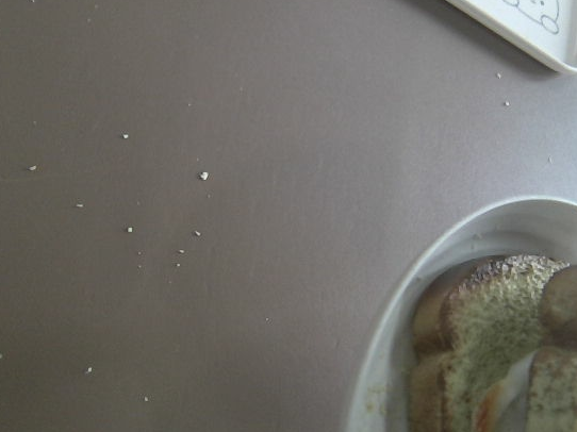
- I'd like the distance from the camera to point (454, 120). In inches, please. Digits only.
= 12.4
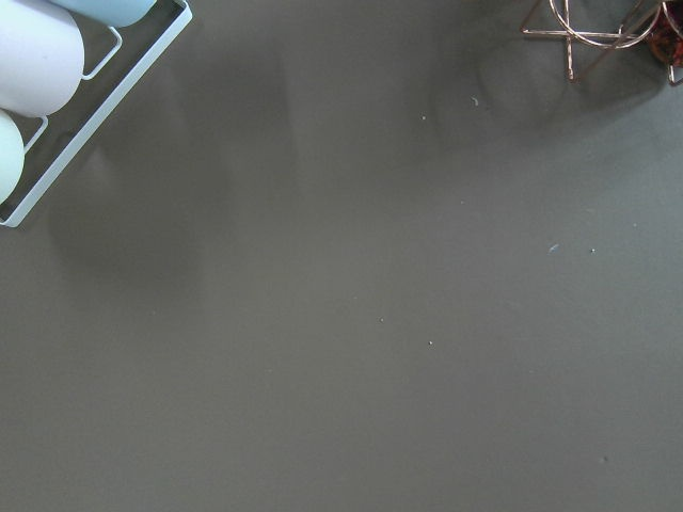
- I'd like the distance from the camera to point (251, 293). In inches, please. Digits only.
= 15.3
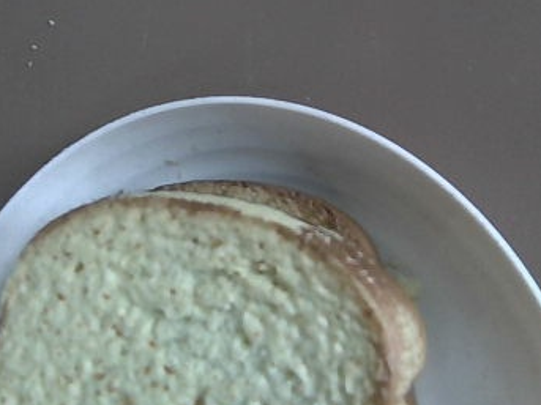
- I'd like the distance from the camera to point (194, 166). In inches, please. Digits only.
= 8.7
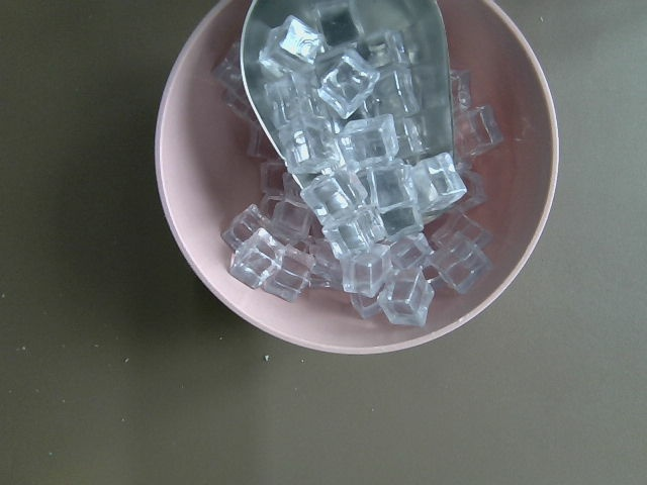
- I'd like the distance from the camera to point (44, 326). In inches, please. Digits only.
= 13.0
